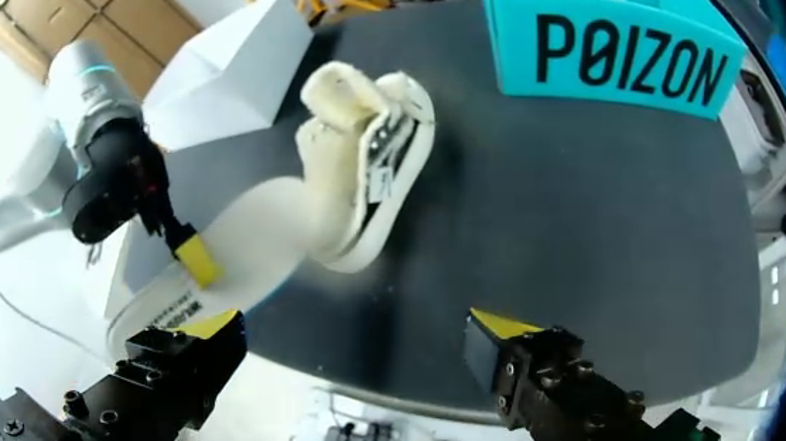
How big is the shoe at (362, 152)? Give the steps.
Real span ≈ 19.5 cm
Endpoints: (347, 271), (372, 80)
Span in pixels = √((372 - 347)² + (271 - 80)²) = 193 px
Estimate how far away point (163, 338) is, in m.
0.066
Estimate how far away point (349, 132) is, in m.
0.325
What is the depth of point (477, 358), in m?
0.091
